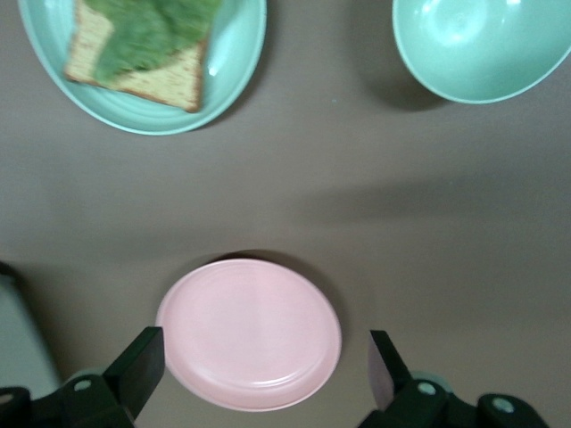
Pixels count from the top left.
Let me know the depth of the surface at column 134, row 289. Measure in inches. It's about 15.2 inches away.
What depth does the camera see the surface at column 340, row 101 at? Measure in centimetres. Approximately 31.2 centimetres.
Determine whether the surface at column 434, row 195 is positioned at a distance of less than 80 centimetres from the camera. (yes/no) Yes
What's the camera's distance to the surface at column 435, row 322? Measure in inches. Maybe 15.1 inches.
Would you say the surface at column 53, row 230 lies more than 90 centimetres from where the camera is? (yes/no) No
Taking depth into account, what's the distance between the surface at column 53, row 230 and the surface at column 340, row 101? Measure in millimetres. It's about 325 millimetres.
